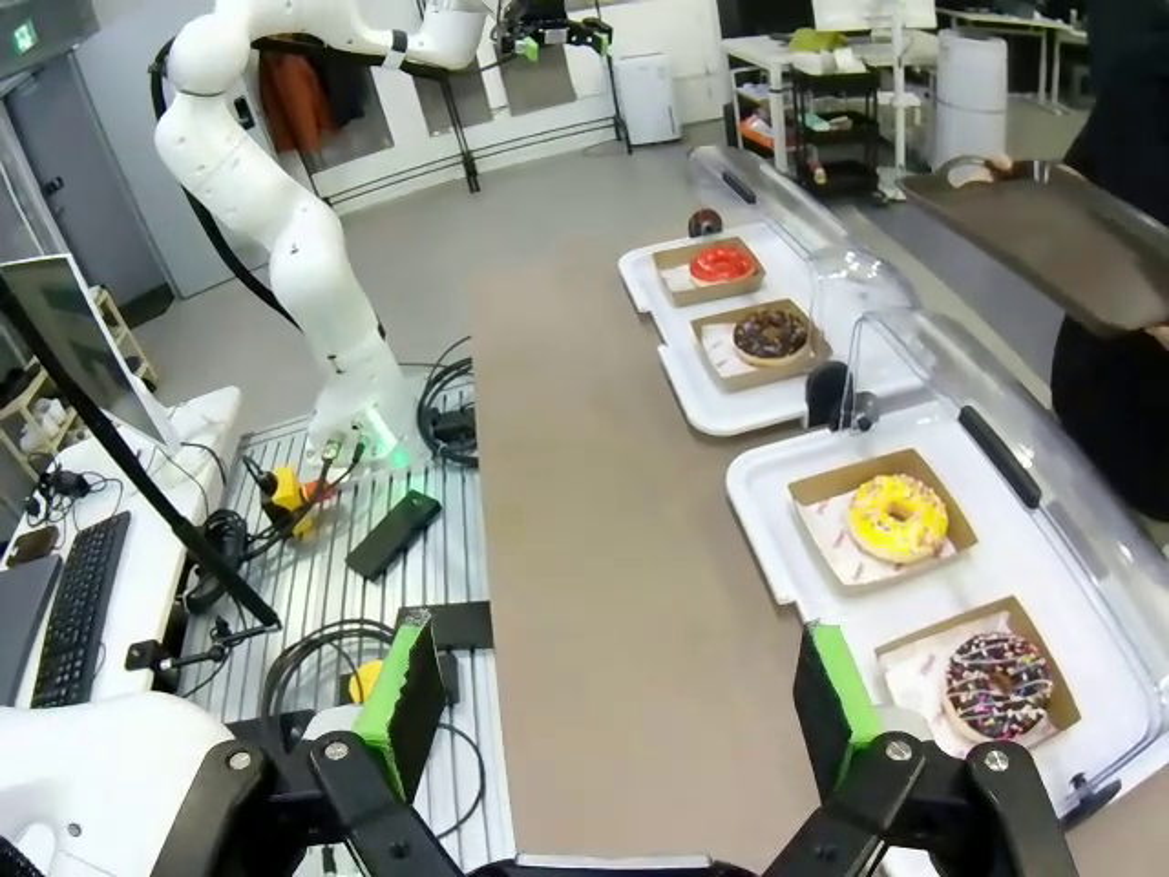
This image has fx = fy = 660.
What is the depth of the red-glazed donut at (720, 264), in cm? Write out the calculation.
Actual size ≈ 9.1 cm
Opposite edges: (691, 264), (753, 264)
Apparent size = 753 − 691 = 62 px
Distance from the camera = focal length × actual size ÷ apparent size = 660 × 9.1 ÷ 62 = 96.9 cm
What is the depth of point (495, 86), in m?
3.766
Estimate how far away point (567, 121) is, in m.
3.952
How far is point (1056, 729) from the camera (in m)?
0.386
